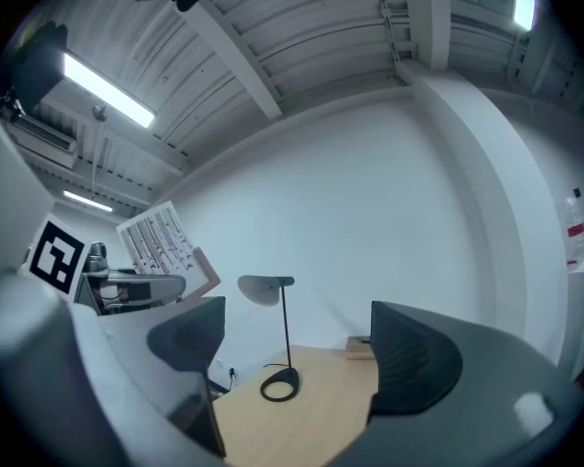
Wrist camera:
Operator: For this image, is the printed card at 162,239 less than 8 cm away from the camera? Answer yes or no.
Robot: no
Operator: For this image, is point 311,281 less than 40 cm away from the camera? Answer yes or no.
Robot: no
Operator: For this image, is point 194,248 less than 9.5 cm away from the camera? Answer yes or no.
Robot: no
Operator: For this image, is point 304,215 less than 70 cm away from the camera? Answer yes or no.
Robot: no
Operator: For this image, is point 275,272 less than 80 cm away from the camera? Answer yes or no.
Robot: no
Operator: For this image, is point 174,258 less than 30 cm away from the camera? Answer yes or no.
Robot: yes
